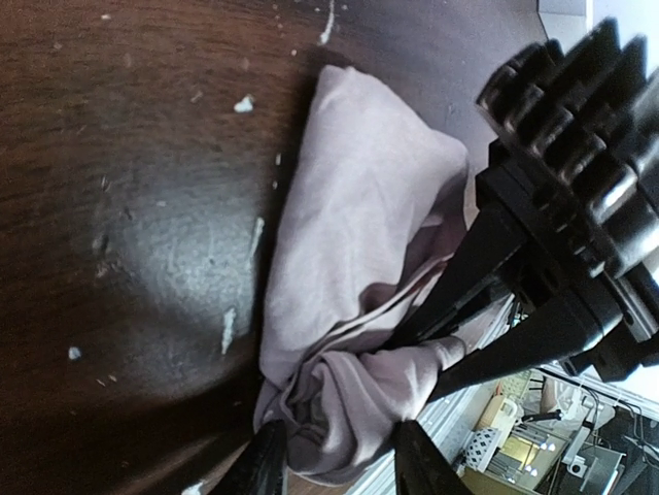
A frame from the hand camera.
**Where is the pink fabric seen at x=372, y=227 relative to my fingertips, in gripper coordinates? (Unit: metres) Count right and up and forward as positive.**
[0.008, 0.054, 0.029]

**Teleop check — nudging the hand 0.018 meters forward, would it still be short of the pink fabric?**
Yes

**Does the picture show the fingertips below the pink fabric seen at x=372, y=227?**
Yes

